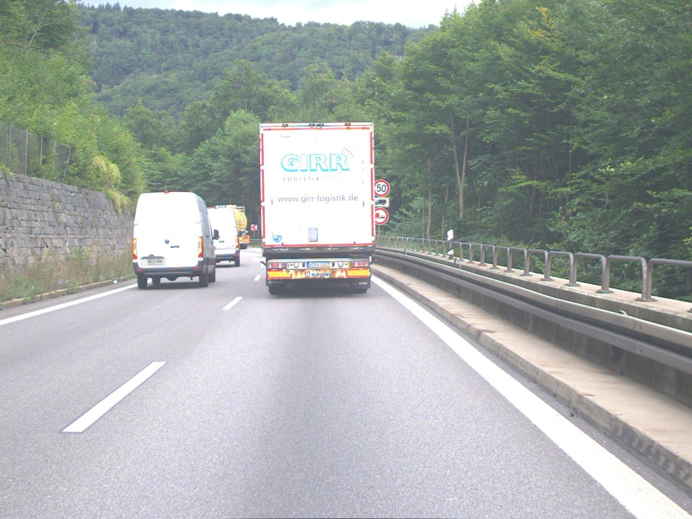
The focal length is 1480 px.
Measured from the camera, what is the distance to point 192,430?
11.3 metres

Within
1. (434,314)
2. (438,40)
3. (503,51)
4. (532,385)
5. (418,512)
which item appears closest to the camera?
(418,512)

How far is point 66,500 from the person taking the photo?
27.4ft

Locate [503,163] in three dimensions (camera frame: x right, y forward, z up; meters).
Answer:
(7.33, 69.19, 4.47)

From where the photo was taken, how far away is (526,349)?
17196 millimetres

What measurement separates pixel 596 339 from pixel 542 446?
553 centimetres

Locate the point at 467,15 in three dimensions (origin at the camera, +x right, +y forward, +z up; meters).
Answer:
(5.29, 64.42, 10.52)

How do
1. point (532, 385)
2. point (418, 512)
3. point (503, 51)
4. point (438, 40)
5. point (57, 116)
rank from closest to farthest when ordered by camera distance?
point (418, 512), point (532, 385), point (57, 116), point (503, 51), point (438, 40)

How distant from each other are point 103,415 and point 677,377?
15.5ft

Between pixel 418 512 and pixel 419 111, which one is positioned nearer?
pixel 418 512

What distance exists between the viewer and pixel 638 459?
996 cm

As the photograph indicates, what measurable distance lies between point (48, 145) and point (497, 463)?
3791 cm

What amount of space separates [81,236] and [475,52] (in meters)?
17.7

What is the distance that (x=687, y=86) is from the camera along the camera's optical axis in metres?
33.5

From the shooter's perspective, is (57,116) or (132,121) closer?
(57,116)

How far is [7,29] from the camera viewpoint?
4933cm

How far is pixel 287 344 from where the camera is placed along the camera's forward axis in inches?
775

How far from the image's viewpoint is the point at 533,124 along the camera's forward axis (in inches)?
2381

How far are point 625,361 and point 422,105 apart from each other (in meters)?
53.0

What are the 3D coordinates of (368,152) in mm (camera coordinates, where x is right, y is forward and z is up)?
(493, 32306, 2319)

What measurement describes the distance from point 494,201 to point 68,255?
32.7 m

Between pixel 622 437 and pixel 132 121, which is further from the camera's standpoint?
pixel 132 121

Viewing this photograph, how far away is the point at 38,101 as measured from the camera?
46.9 meters
